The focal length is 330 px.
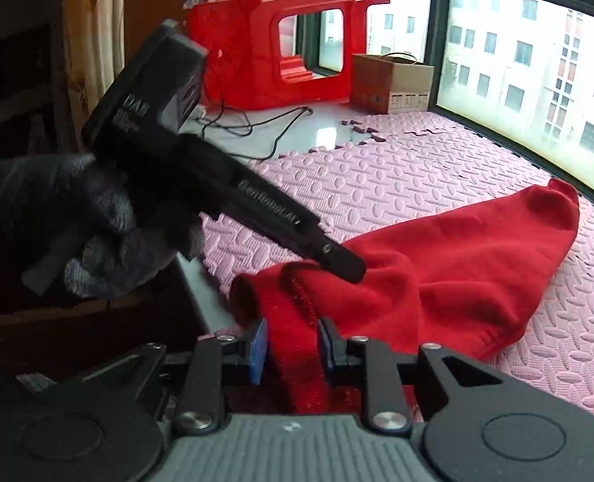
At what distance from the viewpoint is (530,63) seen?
0.540 m

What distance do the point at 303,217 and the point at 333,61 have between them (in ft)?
3.753

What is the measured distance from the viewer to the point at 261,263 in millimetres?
311

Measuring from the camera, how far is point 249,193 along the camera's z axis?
0.507 feet

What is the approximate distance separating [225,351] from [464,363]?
6.9cm

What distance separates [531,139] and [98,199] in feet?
2.715

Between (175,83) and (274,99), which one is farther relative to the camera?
(274,99)

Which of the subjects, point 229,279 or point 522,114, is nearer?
point 229,279

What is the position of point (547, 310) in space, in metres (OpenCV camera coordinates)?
(0.292, 0.080, 0.299)

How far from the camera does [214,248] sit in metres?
0.321

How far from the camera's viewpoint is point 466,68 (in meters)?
0.693

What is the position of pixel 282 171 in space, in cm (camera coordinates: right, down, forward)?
(-2.1, -10.1, 47.6)

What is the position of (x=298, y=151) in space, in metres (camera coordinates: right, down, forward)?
(0.003, -0.154, 0.556)

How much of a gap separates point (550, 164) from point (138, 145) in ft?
2.633

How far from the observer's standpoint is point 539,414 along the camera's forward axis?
0.048m

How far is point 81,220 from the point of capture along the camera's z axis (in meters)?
0.158

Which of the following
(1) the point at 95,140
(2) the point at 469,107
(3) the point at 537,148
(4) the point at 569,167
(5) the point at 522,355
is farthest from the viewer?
(2) the point at 469,107

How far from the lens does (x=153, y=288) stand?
0.969 ft

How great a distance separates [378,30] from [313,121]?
462 millimetres

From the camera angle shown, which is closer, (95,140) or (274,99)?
(95,140)

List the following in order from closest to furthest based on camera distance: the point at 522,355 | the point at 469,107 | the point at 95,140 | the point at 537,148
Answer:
the point at 95,140
the point at 522,355
the point at 537,148
the point at 469,107

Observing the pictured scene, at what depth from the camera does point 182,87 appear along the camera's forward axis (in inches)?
6.45

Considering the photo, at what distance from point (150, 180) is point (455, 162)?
0.609 metres
